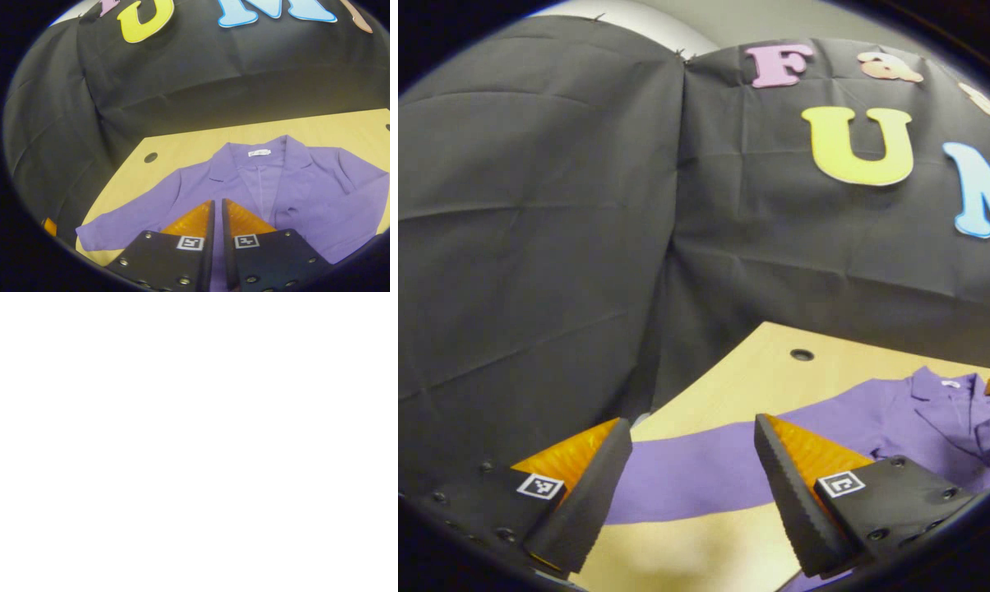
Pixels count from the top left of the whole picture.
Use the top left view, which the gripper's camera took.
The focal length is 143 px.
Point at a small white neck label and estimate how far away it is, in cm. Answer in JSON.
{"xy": [259, 153], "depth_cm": 33.3}
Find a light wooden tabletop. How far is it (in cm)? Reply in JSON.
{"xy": [332, 136], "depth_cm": 29.7}
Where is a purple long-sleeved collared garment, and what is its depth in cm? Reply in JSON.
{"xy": [309, 194], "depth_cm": 19.8}
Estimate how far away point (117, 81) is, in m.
0.469
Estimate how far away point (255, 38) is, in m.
0.292
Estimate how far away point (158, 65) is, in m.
0.401
